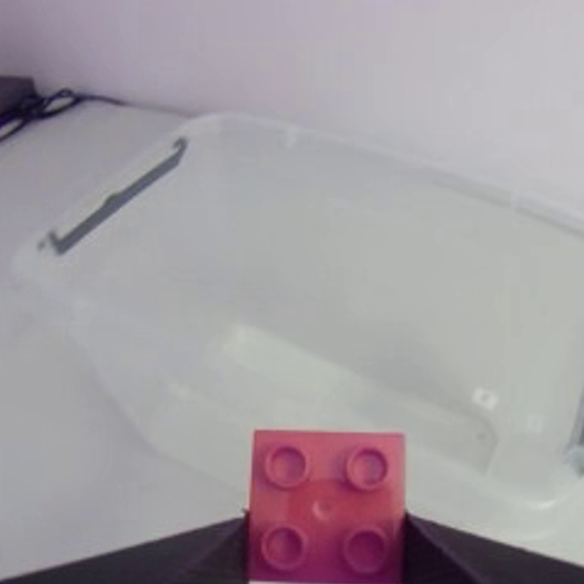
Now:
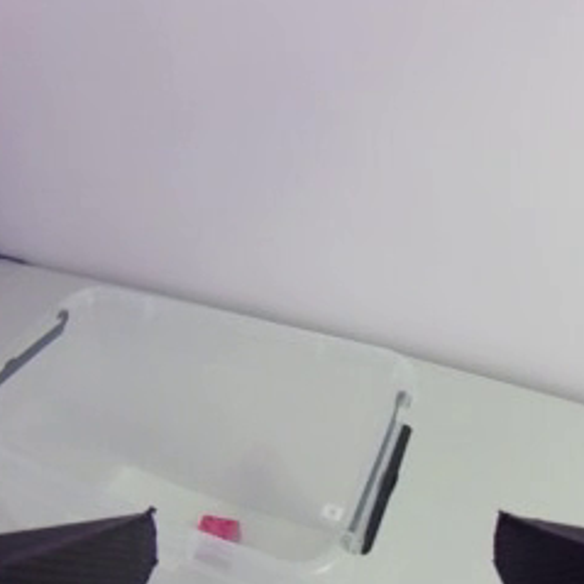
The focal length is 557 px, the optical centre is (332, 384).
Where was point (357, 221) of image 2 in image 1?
[521, 71]
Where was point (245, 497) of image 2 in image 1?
[390, 374]
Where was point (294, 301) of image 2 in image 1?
[437, 154]
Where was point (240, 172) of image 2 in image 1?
[385, 5]
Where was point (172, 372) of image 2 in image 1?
[314, 217]
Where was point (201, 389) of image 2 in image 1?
[350, 240]
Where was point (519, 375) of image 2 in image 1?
out of view
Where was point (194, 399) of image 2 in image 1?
[339, 251]
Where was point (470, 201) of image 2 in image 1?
out of view
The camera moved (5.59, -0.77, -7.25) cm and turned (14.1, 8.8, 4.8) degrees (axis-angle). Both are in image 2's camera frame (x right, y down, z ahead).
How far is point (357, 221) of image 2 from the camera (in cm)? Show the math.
Same point in image 1: (521, 71)
Lens distortion: too large to triangulate
Estimated depth ≈ 60.8 cm
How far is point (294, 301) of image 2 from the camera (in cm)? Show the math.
Same point in image 1: (437, 154)
Lens distortion: too large to triangulate
Estimated depth ≈ 70.7 cm
